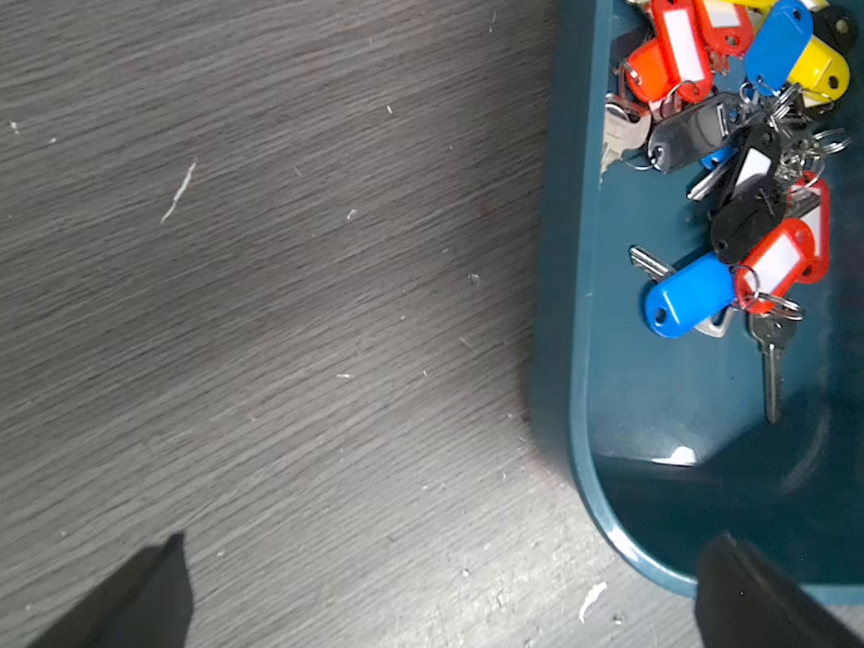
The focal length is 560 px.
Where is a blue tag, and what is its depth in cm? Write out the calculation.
Position in the image: (781, 41)
Endpoints: (754, 89), (802, 3)
Size in the image = √((802 − 754)² + (89 − 3)²) = 98 px
Real size ≈ 4.2 cm
Depth = focal length × real size ÷ size in the image = 560 × 4.2 ÷ 98 = 24.0 cm
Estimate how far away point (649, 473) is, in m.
0.224
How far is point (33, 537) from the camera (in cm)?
18.0
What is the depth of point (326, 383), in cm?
20.5
